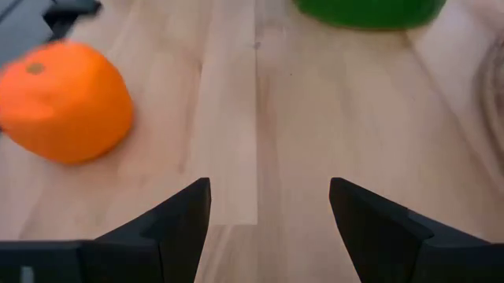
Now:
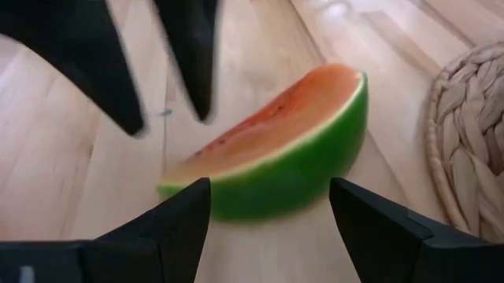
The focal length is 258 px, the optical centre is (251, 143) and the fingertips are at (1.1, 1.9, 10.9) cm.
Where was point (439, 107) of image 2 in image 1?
[496, 74]
